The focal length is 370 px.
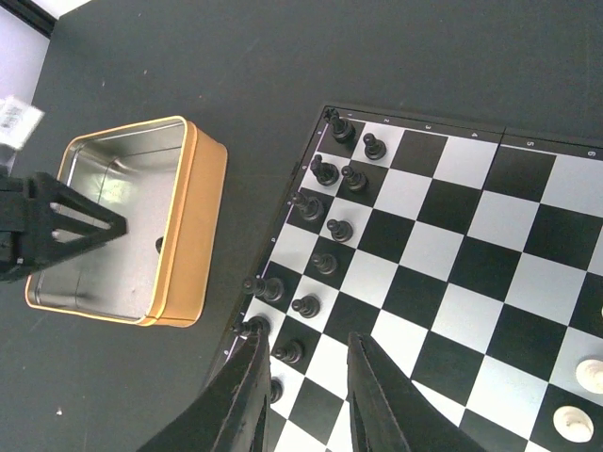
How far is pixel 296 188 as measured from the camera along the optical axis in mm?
296

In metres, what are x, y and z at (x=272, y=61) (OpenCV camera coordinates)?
(-0.025, -0.167, 0.370)

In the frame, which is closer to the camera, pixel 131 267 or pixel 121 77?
pixel 131 267

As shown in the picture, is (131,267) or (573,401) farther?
(131,267)

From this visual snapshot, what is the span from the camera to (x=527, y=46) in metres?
0.259

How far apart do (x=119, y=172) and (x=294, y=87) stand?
23.4cm

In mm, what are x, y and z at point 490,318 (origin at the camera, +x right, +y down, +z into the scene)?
(111, 53, 211)

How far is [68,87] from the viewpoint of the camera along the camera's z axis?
0.557 metres

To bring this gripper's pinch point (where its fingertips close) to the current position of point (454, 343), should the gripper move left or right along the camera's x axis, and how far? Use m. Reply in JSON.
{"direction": "right", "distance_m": 0.089}

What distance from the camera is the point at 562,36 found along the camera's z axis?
0.250 meters

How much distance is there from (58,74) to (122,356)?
0.484 m

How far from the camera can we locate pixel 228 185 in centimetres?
35.2

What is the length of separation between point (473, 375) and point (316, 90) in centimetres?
25.7

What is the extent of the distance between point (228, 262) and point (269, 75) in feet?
0.620

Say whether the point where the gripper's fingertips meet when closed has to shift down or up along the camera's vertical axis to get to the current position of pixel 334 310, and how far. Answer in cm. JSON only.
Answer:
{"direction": "down", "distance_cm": 2.4}

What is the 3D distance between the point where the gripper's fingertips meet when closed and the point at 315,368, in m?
0.166

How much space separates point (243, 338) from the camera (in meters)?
0.282

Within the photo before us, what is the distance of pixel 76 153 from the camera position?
40.1 centimetres

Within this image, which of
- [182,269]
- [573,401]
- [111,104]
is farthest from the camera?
[111,104]

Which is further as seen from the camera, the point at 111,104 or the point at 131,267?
the point at 111,104

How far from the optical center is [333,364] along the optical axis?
0.801ft

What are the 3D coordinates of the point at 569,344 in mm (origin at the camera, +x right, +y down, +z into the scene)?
(143, 62, 191)

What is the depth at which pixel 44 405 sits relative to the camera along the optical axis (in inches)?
15.26

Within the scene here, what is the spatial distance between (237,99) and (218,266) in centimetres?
17.4

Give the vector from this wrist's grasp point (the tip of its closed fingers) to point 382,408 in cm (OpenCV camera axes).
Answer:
(1.2, -0.3, -3.4)

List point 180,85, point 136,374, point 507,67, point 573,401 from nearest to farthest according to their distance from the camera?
1. point 573,401
2. point 507,67
3. point 136,374
4. point 180,85

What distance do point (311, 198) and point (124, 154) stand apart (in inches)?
10.12
